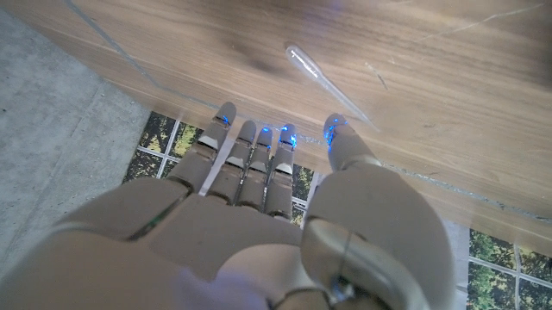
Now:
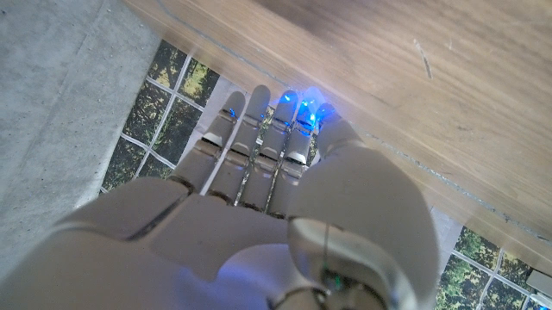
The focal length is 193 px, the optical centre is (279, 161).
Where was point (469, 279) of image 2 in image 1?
[496, 285]
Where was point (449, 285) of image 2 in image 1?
[479, 297]
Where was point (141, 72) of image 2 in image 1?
[132, 143]
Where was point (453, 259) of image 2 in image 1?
[472, 267]
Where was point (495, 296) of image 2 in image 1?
[529, 299]
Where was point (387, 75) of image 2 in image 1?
[354, 95]
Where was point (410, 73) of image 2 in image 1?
[371, 89]
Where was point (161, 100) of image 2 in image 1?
[153, 165]
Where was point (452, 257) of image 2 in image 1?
[470, 264]
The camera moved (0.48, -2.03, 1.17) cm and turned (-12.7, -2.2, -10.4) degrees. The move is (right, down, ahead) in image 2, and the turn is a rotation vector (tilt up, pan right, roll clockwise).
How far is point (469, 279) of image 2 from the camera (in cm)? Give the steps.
In image 1: (496, 285)
Lens distortion: small, but non-square pixels can throw off triangulation
Estimated depth ≈ 56.6 cm
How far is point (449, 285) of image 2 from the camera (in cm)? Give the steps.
In image 1: (479, 297)
Lens distortion: small, but non-square pixels can throw off triangulation
Estimated depth ≈ 56.9 cm
